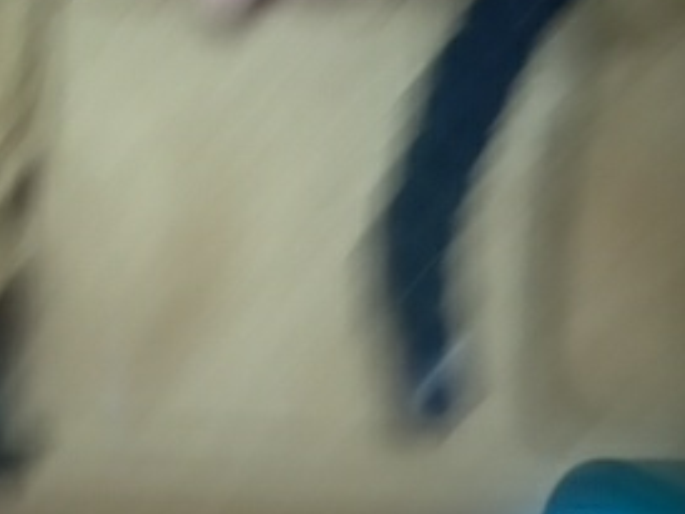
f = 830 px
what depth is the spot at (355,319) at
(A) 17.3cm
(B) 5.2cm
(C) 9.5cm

A

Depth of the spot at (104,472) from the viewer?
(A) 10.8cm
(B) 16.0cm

B

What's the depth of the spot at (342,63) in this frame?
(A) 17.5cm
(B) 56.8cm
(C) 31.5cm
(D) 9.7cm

A

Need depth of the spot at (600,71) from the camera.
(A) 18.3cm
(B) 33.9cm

A

